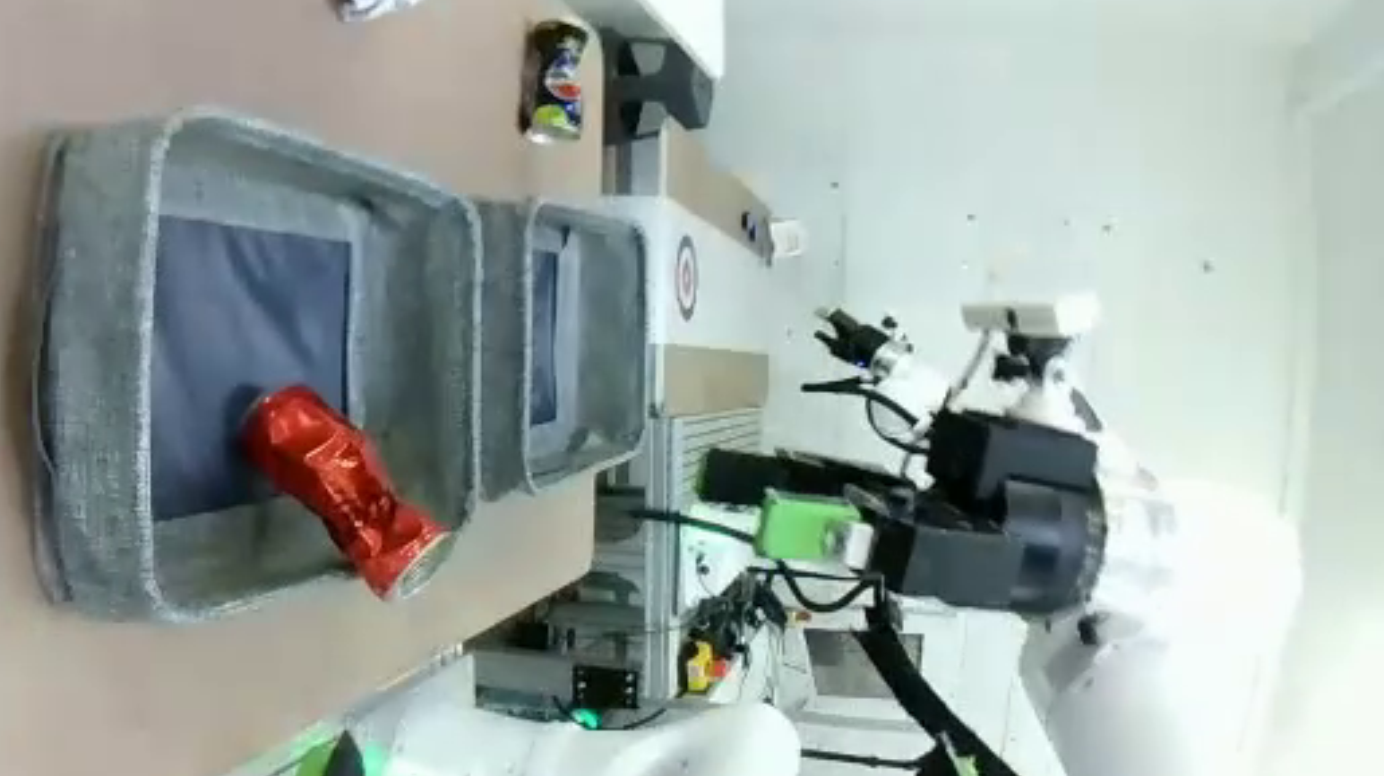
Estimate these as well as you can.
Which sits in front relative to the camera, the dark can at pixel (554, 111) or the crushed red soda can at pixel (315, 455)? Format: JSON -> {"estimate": "crushed red soda can"}
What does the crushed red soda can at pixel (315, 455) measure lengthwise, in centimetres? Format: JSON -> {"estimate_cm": 13.2}
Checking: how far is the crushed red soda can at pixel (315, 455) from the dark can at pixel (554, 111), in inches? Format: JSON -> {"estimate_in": 18.7}
